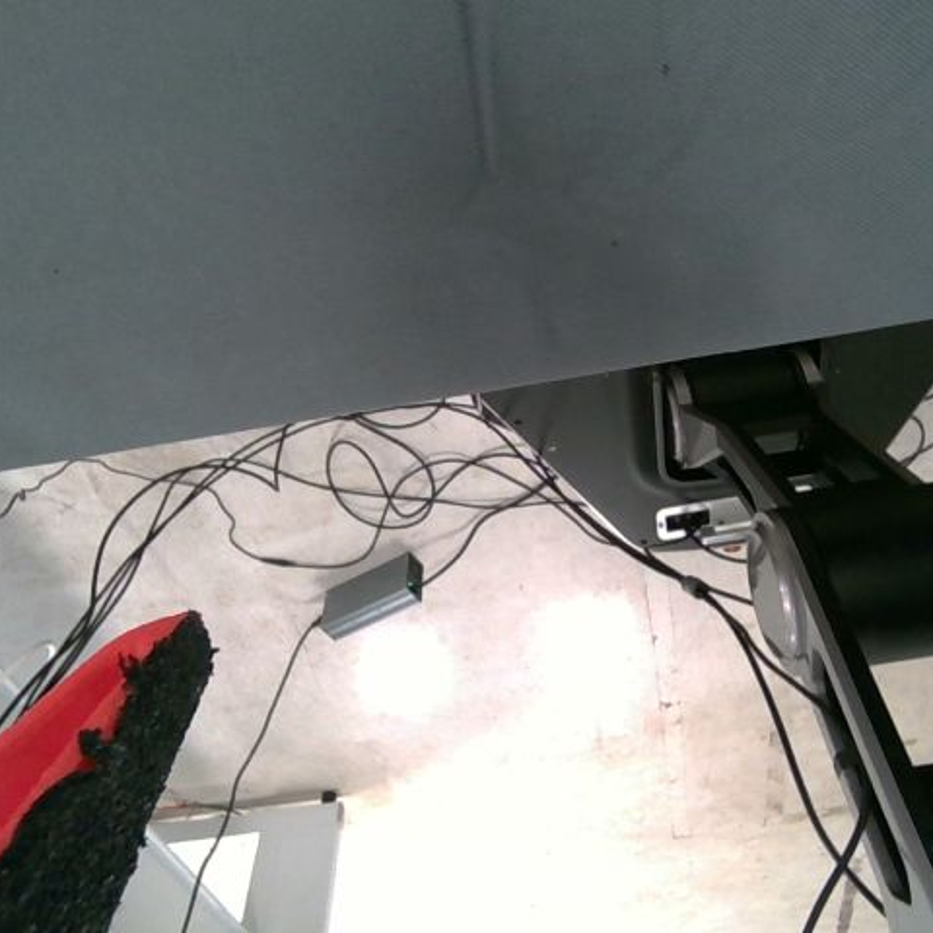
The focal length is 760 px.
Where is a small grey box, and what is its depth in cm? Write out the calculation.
Pixel: (368, 597)
Edge pixels: (319, 623), (422, 573)
Span in pixels = √((422 − 319)² + (623 − 573)²) = 114 px
Real span ≈ 20.5 cm
Depth = focal length × real span ÷ span in pixels = 760 × 20.5 ÷ 114 = 136.7 cm
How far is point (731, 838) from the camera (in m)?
1.89
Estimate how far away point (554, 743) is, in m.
1.62
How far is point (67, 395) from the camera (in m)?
0.23
